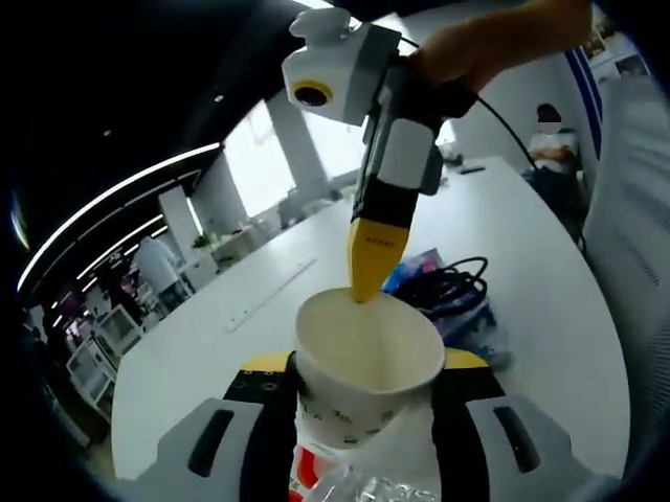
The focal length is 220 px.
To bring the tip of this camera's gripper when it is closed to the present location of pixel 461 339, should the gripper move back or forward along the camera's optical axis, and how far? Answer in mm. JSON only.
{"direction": "forward", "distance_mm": 59}

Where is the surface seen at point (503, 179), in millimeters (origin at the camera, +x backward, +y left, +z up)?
(-663, -547, 294)

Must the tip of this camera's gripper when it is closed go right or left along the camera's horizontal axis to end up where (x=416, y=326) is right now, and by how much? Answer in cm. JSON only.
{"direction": "right", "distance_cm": 3.3}

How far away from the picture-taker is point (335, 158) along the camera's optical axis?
275.4 cm

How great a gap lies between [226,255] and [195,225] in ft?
6.655

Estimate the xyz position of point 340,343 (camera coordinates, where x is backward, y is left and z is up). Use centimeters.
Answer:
(-9.6, 0.7, -3.9)

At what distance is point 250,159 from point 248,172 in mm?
272

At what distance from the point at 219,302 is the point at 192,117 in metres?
3.704

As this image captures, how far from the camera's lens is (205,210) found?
5142mm

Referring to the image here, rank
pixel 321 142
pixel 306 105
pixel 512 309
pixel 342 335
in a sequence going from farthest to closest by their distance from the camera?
pixel 321 142 > pixel 512 309 > pixel 306 105 > pixel 342 335

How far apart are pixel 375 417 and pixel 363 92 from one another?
0.171m

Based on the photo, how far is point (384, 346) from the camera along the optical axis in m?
0.099

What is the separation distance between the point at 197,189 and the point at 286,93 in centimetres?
426.7

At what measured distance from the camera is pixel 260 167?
3488 mm

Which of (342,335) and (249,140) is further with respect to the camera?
(249,140)

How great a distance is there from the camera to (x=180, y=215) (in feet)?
13.341

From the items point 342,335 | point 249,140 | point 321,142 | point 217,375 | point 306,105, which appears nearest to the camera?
point 342,335

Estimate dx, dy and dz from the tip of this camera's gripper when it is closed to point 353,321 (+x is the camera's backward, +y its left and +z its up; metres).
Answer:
(0.014, -0.001, 0.018)

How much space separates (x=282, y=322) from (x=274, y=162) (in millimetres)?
3597

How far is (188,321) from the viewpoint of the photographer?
1.669 ft

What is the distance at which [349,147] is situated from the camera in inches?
101.71

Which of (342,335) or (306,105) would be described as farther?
(306,105)

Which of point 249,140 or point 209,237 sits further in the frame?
point 249,140

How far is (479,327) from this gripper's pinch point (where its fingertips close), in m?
0.137

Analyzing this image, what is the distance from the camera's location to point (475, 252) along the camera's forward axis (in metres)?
0.324

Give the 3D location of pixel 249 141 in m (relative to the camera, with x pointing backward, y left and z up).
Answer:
(-3.297, 1.943, 2.111)

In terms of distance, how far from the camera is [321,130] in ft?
8.579
